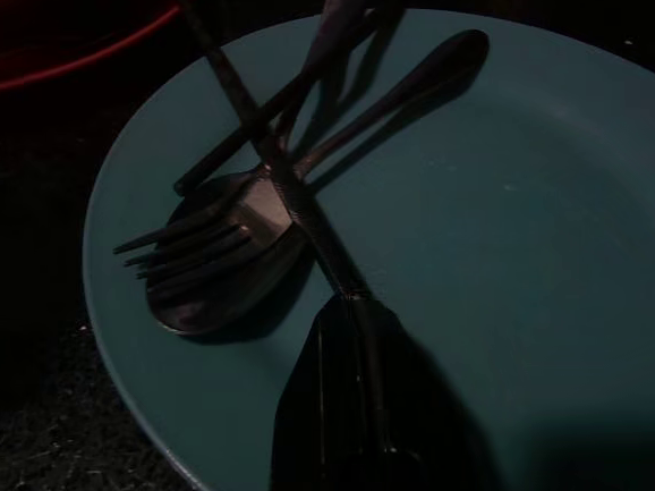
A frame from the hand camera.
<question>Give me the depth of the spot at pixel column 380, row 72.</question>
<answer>185 mm</answer>
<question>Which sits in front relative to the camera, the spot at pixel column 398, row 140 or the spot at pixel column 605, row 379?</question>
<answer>the spot at pixel column 605, row 379</answer>
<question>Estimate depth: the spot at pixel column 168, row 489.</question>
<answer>105 mm</answer>
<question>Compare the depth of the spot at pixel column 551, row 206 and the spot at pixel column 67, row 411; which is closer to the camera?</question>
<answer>the spot at pixel column 67, row 411</answer>
